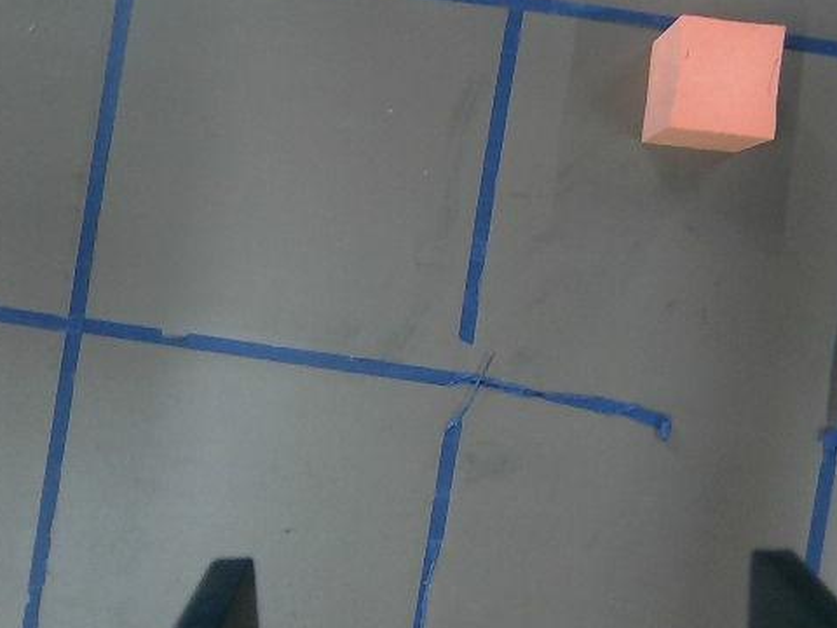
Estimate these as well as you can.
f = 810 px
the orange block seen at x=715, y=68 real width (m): 0.074
